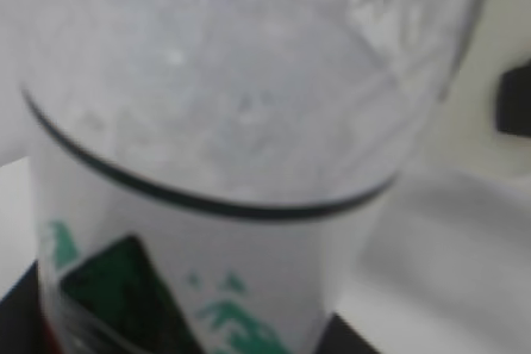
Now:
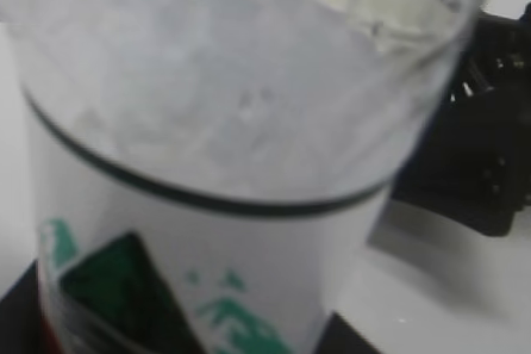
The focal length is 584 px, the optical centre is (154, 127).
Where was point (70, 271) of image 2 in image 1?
on the gripper
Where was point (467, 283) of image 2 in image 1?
out of view
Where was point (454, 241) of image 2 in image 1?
out of view
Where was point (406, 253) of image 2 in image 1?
out of view
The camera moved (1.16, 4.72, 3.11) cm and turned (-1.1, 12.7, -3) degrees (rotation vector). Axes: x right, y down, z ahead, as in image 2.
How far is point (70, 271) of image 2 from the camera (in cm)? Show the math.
In image 1: it moves with the camera, so can't triangulate
Depth ≈ 7.2 cm
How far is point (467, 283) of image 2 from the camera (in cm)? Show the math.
In image 1: out of view, so can't triangulate
Depth ≈ 21.8 cm
